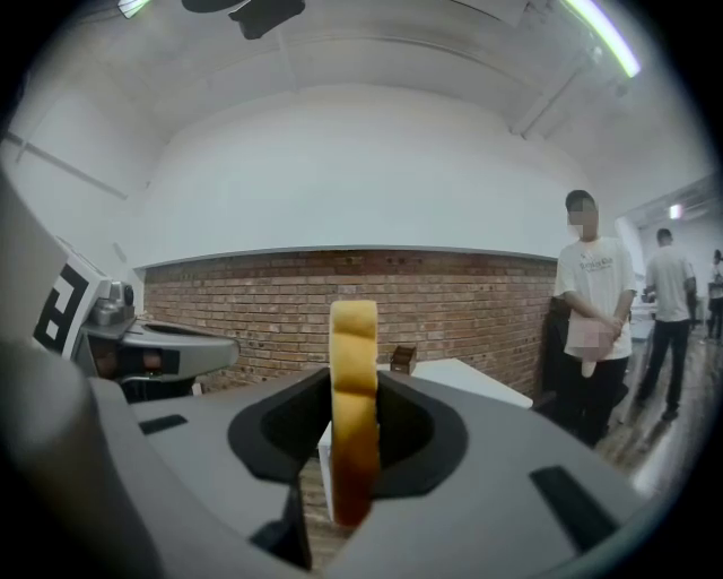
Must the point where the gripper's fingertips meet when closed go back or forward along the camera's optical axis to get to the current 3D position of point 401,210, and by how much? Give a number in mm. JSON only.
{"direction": "forward", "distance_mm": 778}

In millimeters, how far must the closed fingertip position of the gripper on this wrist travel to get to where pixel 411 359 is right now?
813

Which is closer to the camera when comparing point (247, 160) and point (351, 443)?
point (351, 443)

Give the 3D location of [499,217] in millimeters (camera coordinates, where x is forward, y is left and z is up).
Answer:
(891, -953, 471)

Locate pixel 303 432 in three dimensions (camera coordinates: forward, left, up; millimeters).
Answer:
(77, 30, -80)

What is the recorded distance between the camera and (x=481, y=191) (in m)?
0.905

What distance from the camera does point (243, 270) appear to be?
100.6 cm

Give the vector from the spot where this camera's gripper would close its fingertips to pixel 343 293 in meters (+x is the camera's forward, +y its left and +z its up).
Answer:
(0.889, 0.066, 0.025)

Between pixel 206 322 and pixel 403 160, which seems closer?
pixel 403 160

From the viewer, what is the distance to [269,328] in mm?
979

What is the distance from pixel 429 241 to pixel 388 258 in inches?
10.29

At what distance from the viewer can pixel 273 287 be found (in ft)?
3.275

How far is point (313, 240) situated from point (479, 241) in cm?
96.3

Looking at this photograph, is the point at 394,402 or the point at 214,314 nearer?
the point at 394,402

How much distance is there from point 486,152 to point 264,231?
171.7 centimetres

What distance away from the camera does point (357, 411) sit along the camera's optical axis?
0.093 meters

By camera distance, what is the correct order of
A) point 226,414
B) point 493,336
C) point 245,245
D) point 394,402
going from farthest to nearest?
point 493,336 → point 245,245 → point 394,402 → point 226,414

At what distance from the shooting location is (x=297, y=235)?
2.823ft

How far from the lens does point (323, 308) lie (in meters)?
0.989

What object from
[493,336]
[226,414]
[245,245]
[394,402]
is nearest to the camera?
[226,414]

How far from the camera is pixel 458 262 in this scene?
1004 millimetres

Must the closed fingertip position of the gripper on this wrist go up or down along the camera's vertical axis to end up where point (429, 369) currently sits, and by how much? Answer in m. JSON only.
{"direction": "down", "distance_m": 0.389}

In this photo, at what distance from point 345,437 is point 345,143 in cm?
130.6

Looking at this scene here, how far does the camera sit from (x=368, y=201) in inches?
34.70

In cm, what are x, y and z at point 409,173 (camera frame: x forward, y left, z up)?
(90.1, -32.3, 70.0)

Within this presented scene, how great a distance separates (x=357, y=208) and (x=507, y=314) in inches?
48.98

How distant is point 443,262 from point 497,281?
0.451 meters
